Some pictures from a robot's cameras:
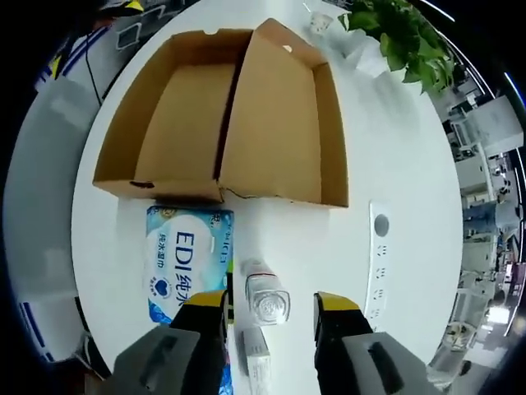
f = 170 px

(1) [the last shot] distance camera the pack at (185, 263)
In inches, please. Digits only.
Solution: 5.7
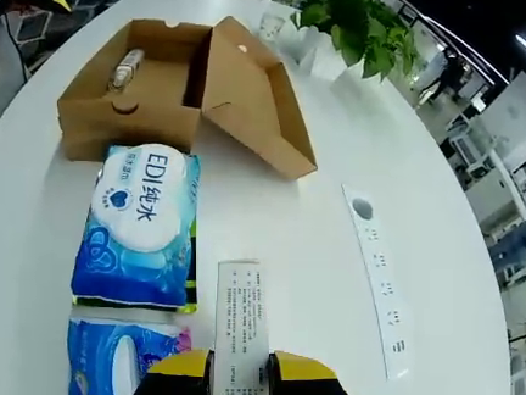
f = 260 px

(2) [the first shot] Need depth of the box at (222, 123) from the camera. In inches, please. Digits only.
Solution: 9.0
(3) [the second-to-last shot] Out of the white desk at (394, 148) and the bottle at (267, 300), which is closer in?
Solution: bottle
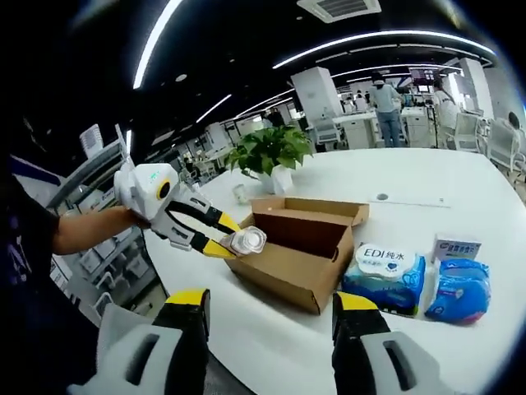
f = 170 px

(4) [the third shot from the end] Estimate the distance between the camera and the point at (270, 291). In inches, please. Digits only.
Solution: 4.4
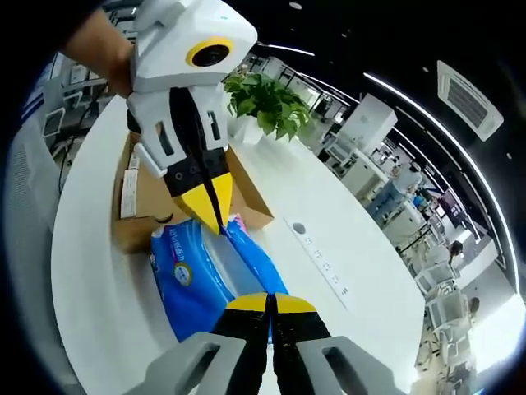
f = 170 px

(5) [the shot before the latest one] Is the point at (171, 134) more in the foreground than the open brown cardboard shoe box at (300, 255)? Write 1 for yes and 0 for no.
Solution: 0
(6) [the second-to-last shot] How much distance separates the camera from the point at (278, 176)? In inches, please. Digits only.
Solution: 29.5
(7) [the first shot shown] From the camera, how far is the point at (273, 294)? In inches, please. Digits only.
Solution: 4.3
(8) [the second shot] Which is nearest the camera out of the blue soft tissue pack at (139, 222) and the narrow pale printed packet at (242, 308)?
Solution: narrow pale printed packet
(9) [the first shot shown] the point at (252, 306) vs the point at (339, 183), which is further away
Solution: point at (339, 183)
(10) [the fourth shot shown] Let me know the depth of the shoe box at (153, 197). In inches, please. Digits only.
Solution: 12.0
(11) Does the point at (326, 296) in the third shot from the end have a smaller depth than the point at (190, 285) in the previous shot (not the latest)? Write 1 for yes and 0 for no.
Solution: 1
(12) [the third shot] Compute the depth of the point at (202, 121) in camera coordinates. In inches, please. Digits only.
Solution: 215.4
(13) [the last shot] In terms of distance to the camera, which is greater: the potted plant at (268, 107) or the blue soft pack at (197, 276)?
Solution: potted plant
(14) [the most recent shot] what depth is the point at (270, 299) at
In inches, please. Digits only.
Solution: 4.1
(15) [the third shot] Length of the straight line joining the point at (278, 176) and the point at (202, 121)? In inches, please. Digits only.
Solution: 247.6
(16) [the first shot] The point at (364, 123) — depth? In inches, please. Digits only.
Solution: 11.4
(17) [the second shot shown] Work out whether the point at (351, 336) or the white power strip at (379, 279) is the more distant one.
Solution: white power strip at (379, 279)
